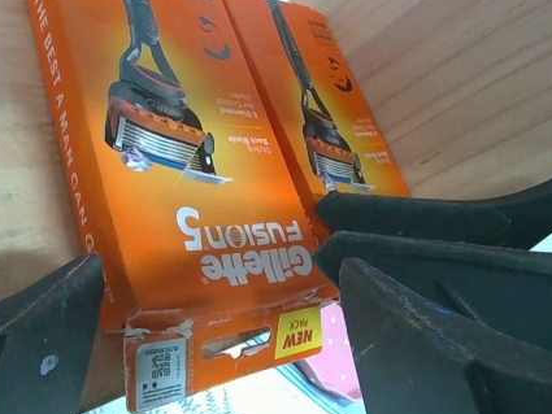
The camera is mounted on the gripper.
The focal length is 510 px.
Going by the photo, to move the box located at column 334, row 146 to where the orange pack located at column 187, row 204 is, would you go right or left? Left.
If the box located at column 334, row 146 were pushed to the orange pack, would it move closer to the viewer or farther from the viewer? Closer.
